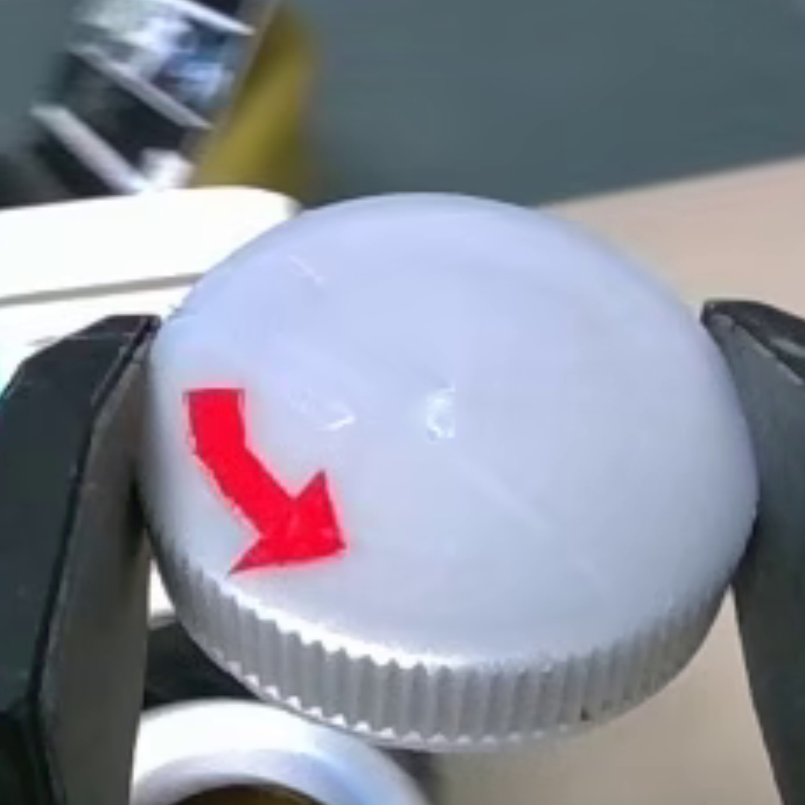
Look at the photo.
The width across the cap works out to 2 inches.
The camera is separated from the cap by 4 inches.
